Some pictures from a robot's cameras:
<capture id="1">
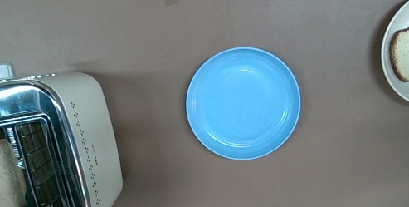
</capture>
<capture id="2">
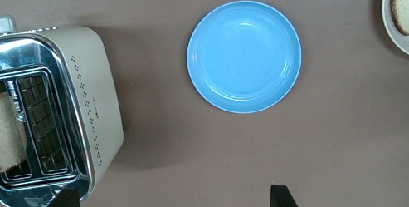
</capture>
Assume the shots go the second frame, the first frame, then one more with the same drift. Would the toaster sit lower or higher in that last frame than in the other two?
lower
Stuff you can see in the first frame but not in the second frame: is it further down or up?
up
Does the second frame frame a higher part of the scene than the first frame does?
no
